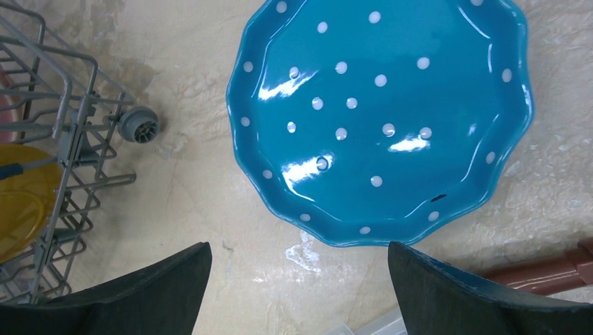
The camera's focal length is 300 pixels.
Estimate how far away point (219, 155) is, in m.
0.275
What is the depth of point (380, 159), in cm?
20.8
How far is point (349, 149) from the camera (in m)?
0.217
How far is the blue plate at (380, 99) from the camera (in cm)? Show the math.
Real size ≈ 19.1 cm
Opposite edges: (231, 123), (529, 123)
Size in the image = 529 - 231 = 298 px
Distance = focal length · real size / size in the image = 300 · 19.1 / 298 = 19.2 cm
